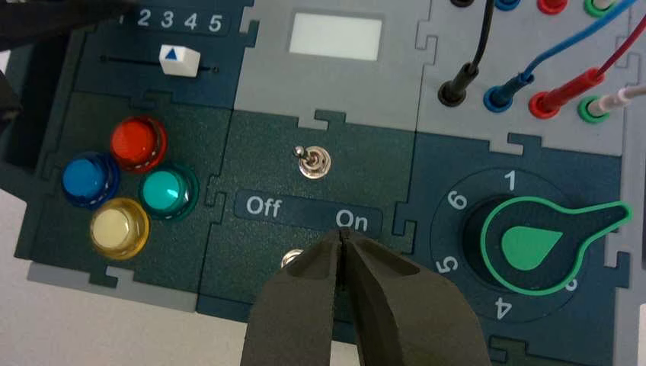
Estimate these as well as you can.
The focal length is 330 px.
| 3D dist point [163, 210] to point [571, 290] | 8.0 inches |
| camera distance point [85, 168] minus the green knob at [533, 245] | 1.5 inches |
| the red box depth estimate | can't see any red box |
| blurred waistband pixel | no blurred waistband visible |
